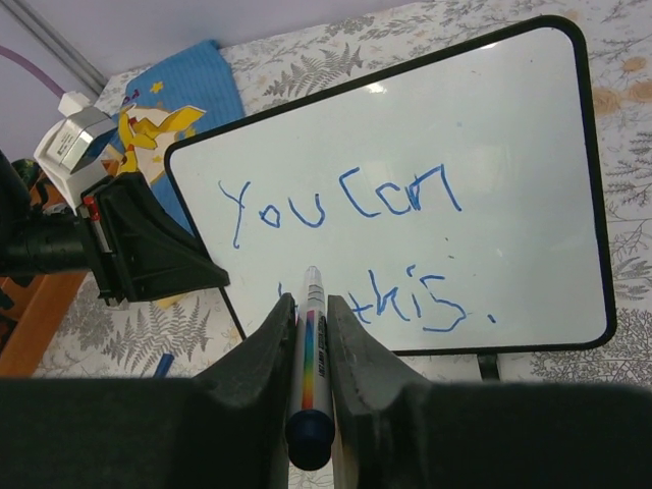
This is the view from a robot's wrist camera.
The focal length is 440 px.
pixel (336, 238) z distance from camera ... 33 centimeters
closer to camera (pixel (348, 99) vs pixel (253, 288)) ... pixel (348, 99)
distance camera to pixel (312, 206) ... 32 centimeters
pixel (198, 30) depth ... 77 centimeters
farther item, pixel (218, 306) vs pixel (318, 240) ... pixel (218, 306)
